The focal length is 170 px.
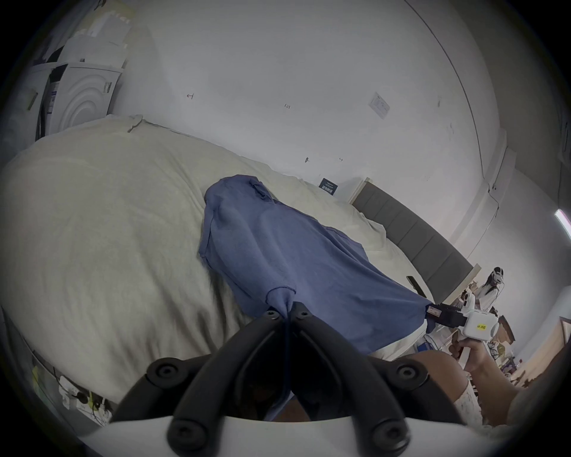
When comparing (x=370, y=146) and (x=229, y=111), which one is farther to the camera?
(x=370, y=146)

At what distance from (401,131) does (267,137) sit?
1337 millimetres

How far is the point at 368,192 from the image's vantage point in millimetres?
1341

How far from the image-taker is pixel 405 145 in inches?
52.79

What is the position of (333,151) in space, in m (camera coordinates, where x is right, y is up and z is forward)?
(0.388, 0.635, 1.265)

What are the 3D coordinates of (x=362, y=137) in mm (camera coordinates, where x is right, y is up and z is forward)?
(660, 791, 1231)

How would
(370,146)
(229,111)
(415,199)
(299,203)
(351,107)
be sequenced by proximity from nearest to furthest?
(299,203), (229,111), (351,107), (370,146), (415,199)

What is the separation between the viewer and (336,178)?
1417 mm

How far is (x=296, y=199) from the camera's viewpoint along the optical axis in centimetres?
76.3

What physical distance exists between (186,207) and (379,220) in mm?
1248

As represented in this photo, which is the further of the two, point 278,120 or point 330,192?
point 330,192

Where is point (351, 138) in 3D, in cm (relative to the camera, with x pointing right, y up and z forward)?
(55.4, 75.8, 122.3)

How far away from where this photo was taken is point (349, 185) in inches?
58.71

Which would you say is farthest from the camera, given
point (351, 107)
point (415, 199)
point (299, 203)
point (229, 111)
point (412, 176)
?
point (415, 199)

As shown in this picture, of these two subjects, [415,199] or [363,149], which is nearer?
[363,149]

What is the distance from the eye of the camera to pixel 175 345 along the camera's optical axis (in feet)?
0.44

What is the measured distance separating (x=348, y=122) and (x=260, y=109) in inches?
27.51

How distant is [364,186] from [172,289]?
158.1cm

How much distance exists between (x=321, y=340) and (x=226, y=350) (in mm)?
43

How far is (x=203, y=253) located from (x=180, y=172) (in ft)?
1.04

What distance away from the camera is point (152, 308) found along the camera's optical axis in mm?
149

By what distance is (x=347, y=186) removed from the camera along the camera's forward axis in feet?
4.90

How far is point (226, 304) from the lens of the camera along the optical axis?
8.40 inches
